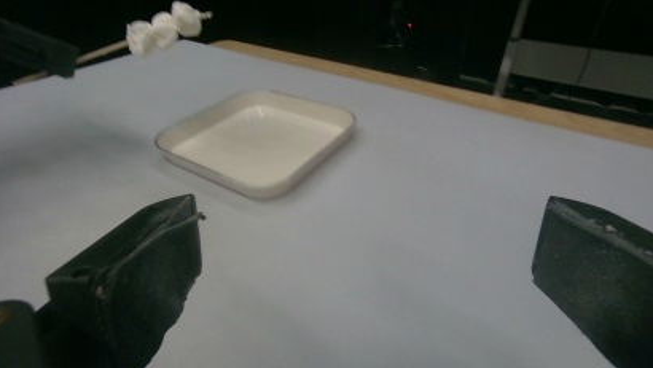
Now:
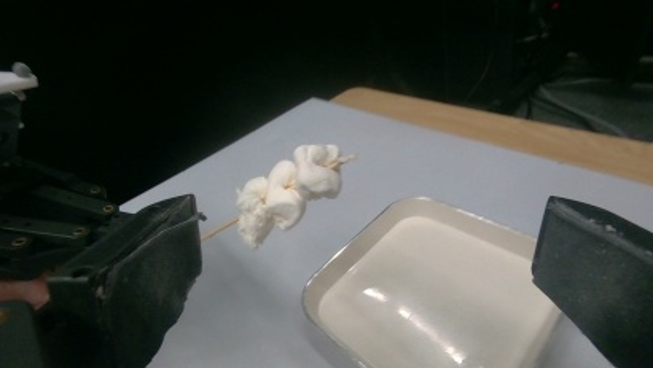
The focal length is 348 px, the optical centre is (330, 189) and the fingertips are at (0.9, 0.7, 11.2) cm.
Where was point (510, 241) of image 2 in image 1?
[335, 117]
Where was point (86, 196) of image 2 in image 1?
out of view
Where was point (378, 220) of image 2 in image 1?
[226, 103]
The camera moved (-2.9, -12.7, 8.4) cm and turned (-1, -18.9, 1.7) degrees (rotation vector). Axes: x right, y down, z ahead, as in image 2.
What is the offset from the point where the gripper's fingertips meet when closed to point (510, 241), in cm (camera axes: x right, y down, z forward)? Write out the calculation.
In image 1: (335, 117)
Lens distortion: small
Without the rotation = (335, 117) rotated by (1, 18.9, -1.7) degrees = (453, 104)
Shift in y = 104 - 241 = -137 px
Pixels from centre = 104 - 189 = -85 px
Depth = (focal length * move down - pixels from centre * move ahead) / shift = (348 * (-12.7) - (-85) * 8.4) / (-137) = (-4419.6 - (-714)) / (-137) = -3705.6 / (-137) = 27.0 cm
Right of the camera = (x - centre x) * depth / focal length = (510 - 330) * 27.0 / 348 = 14.0 cm
Down from the camera = (y - centre y) * depth / focal length = (241 - 189) * 27.0 / 348 = 4.0 cm
Offset = (right, down, depth) - fingertips = (14.0, 4.0, 27.0) - (0.9, 0.7, 11.2) = (13.1, 3.3, 15.8) cm
Between the fingers? no
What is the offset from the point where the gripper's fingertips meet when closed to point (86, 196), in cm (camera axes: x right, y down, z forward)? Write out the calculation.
In image 1: out of view, so can't triangulate
Estimated depth: about 19.7 cm
Right of the camera: about -14.0 cm
Down from the camera: about 0.4 cm
Offset = (right, down, depth) - fingertips = (-14.0, 0.4, 19.7) - (0.9, 0.7, 11.2) = (-14.9, -0.3, 8.5) cm
Between the fingers? no
